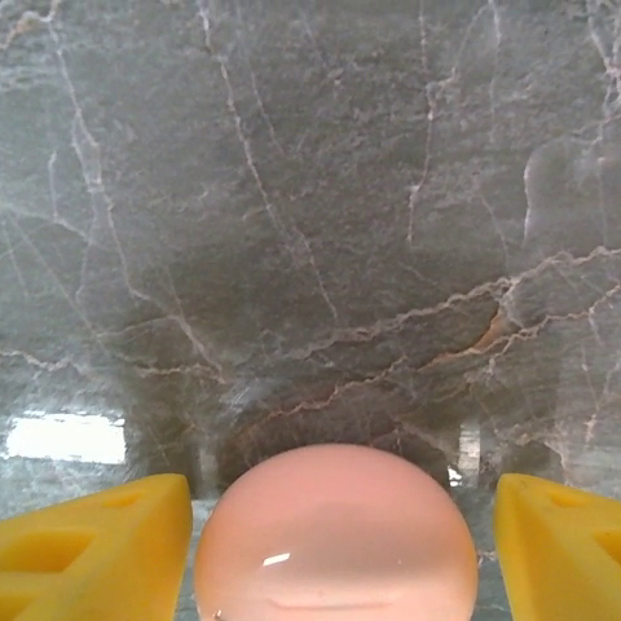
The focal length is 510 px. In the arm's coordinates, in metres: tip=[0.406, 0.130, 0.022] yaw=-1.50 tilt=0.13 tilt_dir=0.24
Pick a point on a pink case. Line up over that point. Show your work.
Pink case: at (335, 545)
Going straight down, the gripper lands at: (342, 496)
Offset right in the picture ≈ -0.001 m
Offset up in the picture ≈ 0.004 m
Picture right, in the arm's axes = (cos(yaw), sin(yaw)) = (cos(-1.50), sin(-1.50)) = (0.071, -0.997)
Picture up, in the arm's axes = (-sin(yaw), cos(yaw)) = (0.997, 0.071)
Move = offset right × picture right + offset up × picture up = -0.001 × (0.071, -0.997) + 0.004 × (0.997, 0.071) = (0.004, 0.001) m
Target = tip + move = (0.406, 0.130) + (0.004, 0.001) = (0.410, 0.131) m
Length of the move = √(0.004² + 0.001²) = 0.004 m
Lined up before the move (within 0.02 m)? 0.004 < 0.02, so yes
